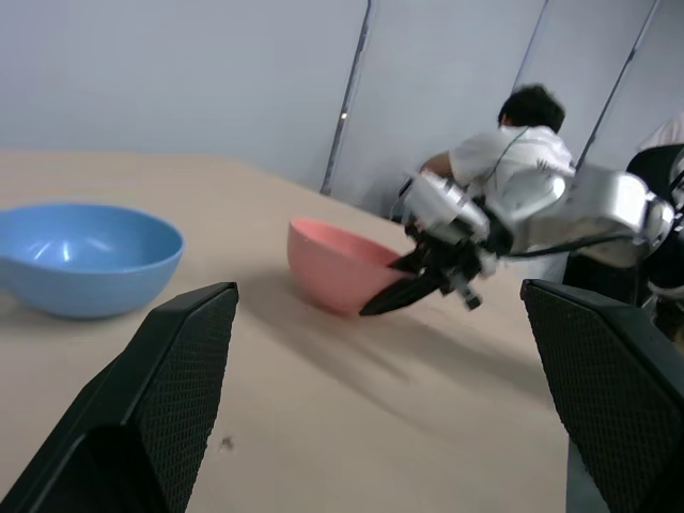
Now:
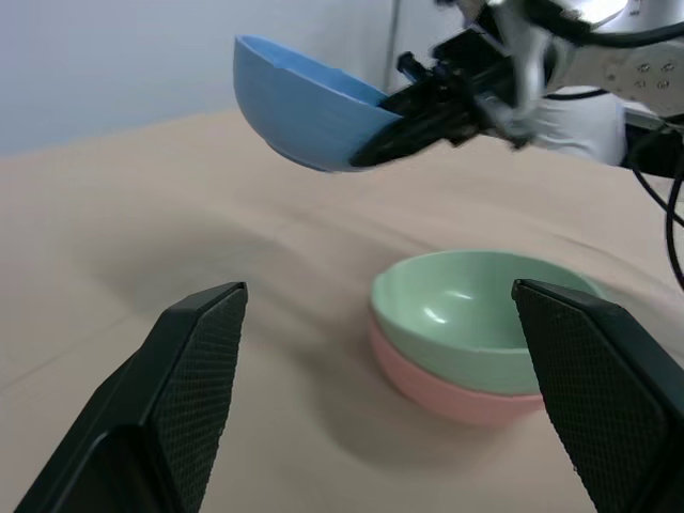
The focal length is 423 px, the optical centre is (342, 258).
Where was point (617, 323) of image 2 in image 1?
on the gripper
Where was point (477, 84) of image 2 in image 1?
moved
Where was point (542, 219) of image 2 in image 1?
hidden
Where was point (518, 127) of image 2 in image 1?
moved
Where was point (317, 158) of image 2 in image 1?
moved
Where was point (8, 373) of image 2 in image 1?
out of view
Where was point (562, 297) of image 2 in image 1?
on the gripper
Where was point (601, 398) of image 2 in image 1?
on the gripper
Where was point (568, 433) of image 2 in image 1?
on the gripper
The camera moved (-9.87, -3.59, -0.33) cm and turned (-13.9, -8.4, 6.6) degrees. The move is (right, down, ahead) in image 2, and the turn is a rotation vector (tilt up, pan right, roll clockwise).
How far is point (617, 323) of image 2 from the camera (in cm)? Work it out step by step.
Same point in image 1: it moves with the camera, so can't triangulate
Depth by eye ≈ 7.0 cm
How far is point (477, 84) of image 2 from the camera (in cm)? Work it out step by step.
Same point in image 1: it moved, so can't triangulate
Depth by eye ≈ 24.0 cm
